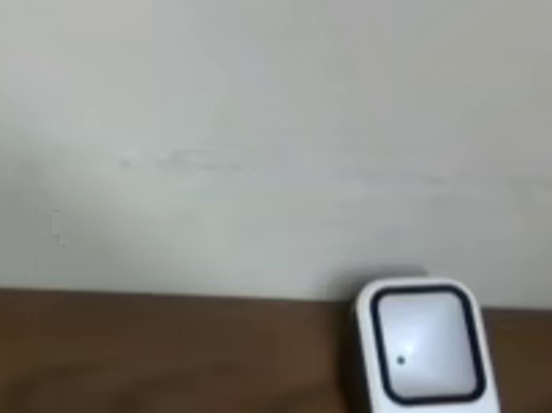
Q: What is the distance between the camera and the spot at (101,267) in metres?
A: It's about 0.70 m away.
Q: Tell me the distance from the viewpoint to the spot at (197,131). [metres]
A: Its depth is about 0.60 m.
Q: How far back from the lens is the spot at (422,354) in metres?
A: 0.64 m, roughly.
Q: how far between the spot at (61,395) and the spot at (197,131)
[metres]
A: About 0.22 m apart.
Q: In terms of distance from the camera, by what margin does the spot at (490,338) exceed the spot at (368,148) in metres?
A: Around 0.13 m, I think.
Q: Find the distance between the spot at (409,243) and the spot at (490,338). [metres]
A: About 0.12 m.
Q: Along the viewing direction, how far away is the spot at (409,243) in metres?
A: The spot at (409,243) sits about 0.71 m away.
